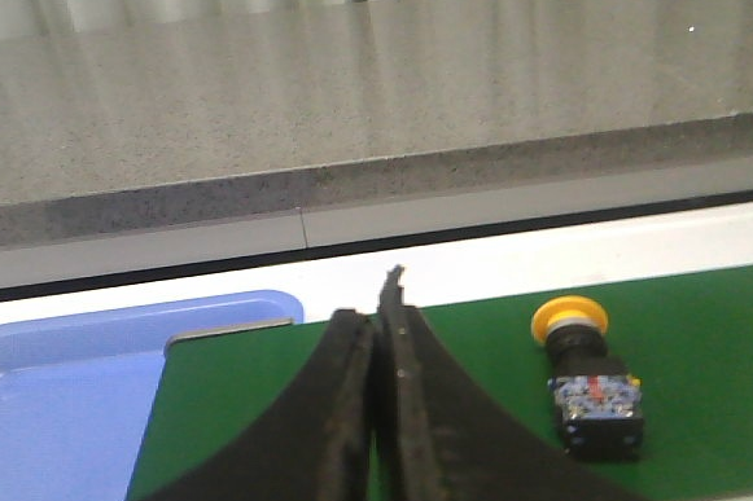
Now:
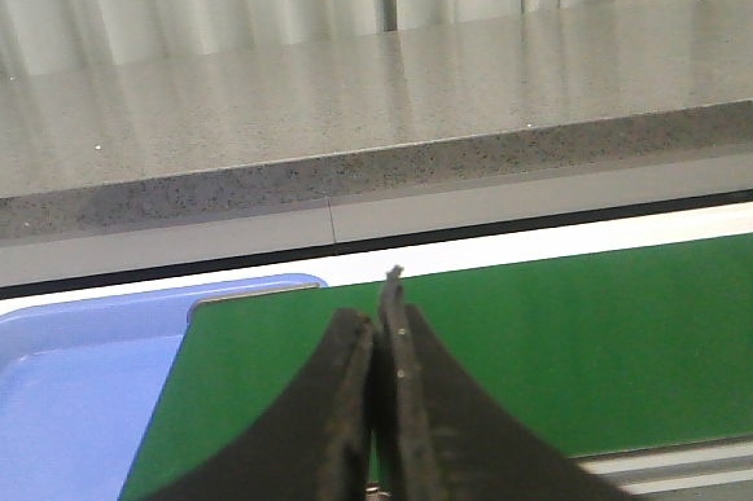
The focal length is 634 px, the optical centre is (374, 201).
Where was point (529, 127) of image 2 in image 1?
[497, 142]
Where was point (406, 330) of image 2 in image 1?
on the gripper
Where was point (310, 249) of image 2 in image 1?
[281, 253]
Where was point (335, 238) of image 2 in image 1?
[306, 243]
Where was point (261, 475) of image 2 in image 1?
on the gripper
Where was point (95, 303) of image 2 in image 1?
[69, 321]
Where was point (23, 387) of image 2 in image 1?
[3, 409]
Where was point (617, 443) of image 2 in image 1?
out of view
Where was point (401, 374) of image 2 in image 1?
on the gripper
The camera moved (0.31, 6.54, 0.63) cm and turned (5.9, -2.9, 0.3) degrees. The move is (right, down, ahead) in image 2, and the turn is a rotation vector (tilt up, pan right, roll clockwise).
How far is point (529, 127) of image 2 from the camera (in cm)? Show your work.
Same point in image 1: (497, 142)
Lens distortion: small
Without the rotation = (497, 142) rotated by (-5.9, 2.9, -0.3) degrees = (530, 206)
Disparity in y = 206 - 127 = 79 px
Pixels from centre = 206 - 201 = 5 px
Depth = (focal length × move down - pixels from centre × move ahead) / disparity = (634 × 6.54 - 5 × 0.63) / 79 = (4146.36 - 3.15) / 79 = 4143.21 / 79 = 52.4 cm
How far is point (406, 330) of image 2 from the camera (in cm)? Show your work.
Same point in image 1: it moves with the camera, so can't triangulate
Estimated depth ≈ 10.0 cm
